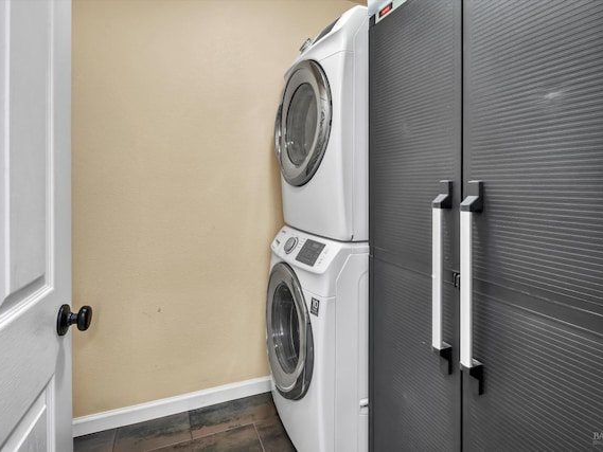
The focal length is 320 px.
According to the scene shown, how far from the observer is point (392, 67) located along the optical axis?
114cm

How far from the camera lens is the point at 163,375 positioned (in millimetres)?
1794

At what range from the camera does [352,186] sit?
1269 millimetres

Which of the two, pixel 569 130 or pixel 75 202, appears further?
pixel 75 202

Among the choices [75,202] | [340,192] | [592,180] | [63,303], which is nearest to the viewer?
[592,180]

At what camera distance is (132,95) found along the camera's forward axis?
5.55 feet

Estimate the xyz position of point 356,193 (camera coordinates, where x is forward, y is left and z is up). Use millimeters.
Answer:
(1279, -215, 130)

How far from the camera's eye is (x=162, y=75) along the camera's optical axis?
5.71 ft

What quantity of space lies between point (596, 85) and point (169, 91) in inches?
70.2

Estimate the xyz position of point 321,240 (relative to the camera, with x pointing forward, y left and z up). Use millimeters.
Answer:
(1383, -84, -63)

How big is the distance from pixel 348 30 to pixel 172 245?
1366 millimetres

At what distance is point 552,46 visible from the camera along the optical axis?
0.66 meters

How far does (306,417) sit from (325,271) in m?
0.63

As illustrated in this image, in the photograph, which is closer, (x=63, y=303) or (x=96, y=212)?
(x=63, y=303)

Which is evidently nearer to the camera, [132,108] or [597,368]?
[597,368]

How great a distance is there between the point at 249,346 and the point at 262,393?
0.31 metres

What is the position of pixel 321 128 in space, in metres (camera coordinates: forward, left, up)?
(1.29, -0.08, 0.39)

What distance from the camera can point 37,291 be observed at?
61 centimetres

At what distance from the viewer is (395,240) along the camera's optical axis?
1149mm

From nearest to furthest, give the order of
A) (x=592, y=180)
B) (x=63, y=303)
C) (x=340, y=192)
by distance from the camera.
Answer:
(x=592, y=180) < (x=63, y=303) < (x=340, y=192)

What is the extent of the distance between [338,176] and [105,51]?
1.40 metres

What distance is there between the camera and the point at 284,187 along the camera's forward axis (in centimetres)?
176

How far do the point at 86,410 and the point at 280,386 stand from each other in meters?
1.05
